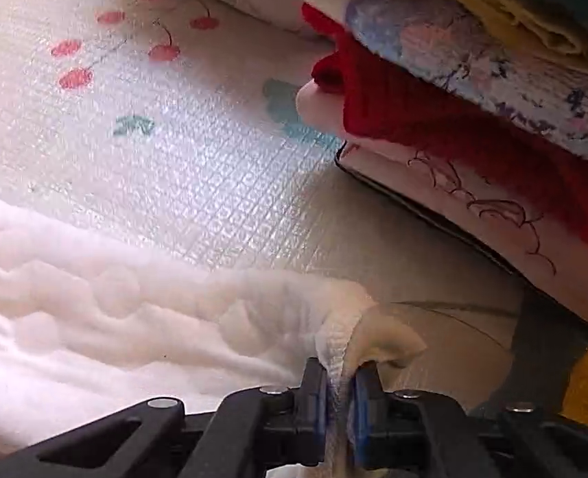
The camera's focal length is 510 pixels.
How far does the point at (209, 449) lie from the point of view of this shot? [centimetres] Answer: roughly 7.3 centimetres
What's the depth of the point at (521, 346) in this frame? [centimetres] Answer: roughly 22.5 centimetres
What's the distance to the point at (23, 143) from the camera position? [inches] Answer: roughly 10.3 inches
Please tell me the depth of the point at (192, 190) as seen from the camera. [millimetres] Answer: roughly 266 millimetres
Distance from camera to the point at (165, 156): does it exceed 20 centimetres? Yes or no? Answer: yes
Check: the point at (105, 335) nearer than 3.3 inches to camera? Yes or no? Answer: no
